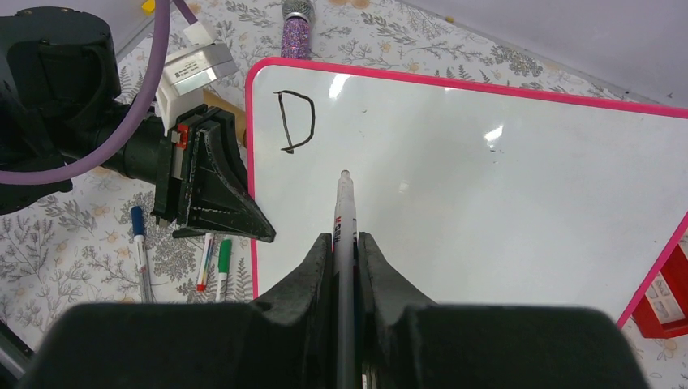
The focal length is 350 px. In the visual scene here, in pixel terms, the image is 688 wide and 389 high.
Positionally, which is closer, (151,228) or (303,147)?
(303,147)

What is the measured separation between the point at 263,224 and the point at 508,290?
22.9 centimetres

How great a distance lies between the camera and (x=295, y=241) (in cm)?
33.9

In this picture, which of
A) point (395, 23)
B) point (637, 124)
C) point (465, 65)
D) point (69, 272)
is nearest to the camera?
point (637, 124)

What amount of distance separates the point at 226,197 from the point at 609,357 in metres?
0.312

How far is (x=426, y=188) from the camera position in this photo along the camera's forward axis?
29.6 cm

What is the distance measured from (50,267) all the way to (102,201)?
102 mm

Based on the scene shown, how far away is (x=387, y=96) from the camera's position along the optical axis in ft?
0.908

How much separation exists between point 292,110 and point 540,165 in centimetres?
20.3

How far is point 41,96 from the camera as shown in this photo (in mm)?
234

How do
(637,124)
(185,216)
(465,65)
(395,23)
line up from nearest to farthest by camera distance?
(637,124), (185,216), (465,65), (395,23)

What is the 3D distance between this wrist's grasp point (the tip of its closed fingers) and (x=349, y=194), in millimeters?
23

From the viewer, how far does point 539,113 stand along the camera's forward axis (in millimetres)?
259

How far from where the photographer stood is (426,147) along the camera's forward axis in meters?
0.284

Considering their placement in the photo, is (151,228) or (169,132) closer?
(169,132)

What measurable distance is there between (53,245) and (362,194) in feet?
1.428

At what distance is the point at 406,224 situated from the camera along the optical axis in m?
0.310

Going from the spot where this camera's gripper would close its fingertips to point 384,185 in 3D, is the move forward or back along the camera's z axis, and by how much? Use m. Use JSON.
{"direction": "forward", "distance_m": 0.153}

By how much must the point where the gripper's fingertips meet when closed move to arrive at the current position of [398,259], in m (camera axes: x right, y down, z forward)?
(0.048, 0.038, 0.172)

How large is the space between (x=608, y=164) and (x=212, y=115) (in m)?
0.317

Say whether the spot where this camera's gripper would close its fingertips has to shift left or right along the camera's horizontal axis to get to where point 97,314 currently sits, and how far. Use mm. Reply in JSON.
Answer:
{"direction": "left", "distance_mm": 23}

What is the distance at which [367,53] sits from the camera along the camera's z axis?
54.6cm

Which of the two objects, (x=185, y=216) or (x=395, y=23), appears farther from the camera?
(x=395, y=23)

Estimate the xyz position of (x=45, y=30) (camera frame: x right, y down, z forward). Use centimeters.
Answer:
(-19.7, -11.0, 22.6)

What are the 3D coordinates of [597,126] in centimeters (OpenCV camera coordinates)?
(18.2, -5.2, 25.3)

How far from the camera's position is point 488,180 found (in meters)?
0.283

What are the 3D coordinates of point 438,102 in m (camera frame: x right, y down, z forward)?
(0.070, -0.074, 0.271)
